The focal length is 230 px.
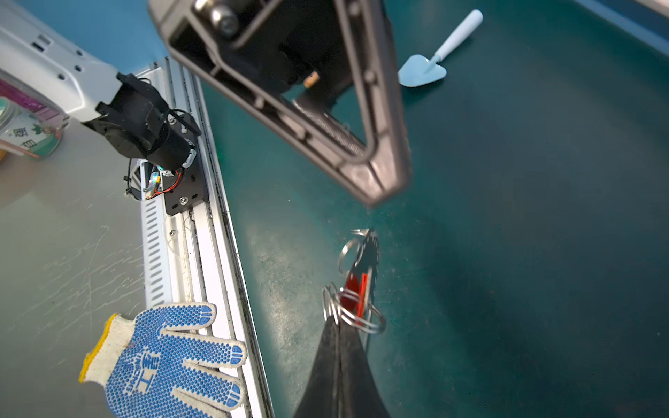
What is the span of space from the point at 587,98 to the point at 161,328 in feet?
2.246

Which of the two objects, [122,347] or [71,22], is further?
[71,22]

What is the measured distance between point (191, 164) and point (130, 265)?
17.3cm

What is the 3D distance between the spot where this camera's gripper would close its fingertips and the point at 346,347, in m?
0.021

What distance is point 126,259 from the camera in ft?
1.216

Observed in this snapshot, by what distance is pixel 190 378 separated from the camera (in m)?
0.285

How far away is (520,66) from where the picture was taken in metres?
0.399

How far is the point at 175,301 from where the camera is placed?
33.1 centimetres

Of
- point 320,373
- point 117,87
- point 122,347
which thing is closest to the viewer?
point 320,373

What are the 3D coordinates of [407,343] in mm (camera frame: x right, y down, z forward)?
(82, 166, 272)

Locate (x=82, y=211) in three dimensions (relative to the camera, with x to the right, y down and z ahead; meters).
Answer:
(-0.459, 0.037, 0.423)

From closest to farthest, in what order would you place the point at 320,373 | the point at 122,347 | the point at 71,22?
the point at 320,373
the point at 122,347
the point at 71,22

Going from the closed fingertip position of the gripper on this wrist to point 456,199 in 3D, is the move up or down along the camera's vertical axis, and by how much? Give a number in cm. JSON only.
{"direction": "up", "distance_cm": 3.9}

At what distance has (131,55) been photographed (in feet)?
1.806

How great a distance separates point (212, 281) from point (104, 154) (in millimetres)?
374

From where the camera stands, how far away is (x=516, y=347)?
10.04 inches

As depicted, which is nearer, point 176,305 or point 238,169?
point 176,305

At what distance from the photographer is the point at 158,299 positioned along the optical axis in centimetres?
33.7

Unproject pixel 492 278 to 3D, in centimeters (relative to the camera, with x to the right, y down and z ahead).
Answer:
(18.9, 10.0, 28.4)

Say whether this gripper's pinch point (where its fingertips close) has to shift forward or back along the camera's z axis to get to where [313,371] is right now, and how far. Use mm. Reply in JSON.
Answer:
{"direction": "back", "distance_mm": 29}

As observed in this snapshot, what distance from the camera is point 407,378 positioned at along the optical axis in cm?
26.0

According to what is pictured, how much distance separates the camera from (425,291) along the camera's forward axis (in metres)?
0.290

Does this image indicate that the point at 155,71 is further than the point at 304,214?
Yes

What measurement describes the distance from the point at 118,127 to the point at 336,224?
0.301 meters

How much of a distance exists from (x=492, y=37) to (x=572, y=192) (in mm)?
299

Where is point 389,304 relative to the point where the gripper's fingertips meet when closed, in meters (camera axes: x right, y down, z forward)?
(0.067, 0.082, 0.196)

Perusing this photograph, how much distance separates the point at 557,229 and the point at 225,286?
44.2cm
